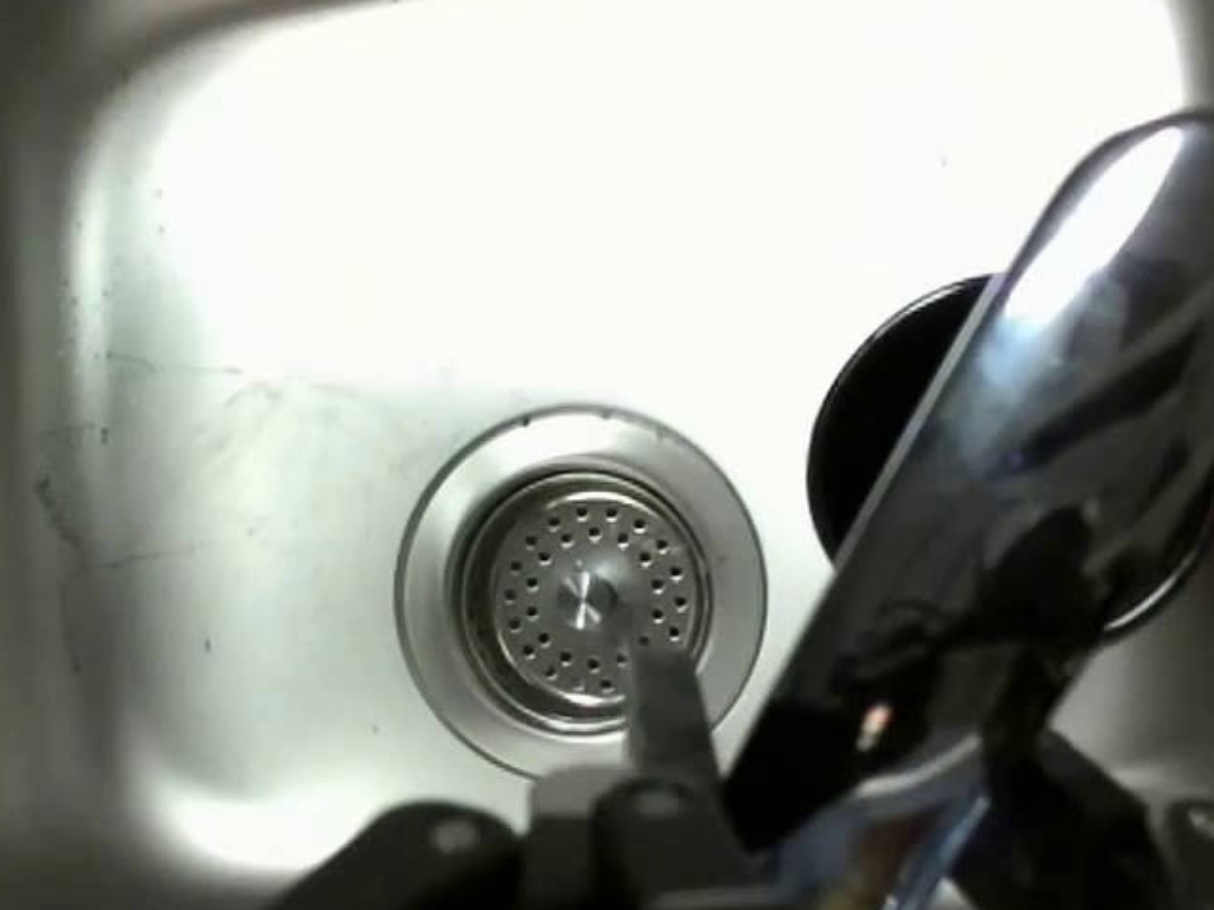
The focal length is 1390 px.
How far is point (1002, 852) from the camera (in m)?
0.153
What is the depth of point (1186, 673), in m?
0.402
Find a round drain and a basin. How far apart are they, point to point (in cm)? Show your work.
Round drain: at (580, 555), depth ~ 45.8 cm
Basin: at (109, 242), depth ~ 48.3 cm
Gap in the image plane ~ 19.6 cm
Depth gap = 48.3 - 45.8 = 2.5 cm
Total distance = sqrt(gap in the image plane**2 + depth gap**2) = sqrt(19.6**2 + 2.5**2) = 19.8 cm
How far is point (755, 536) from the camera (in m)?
0.443
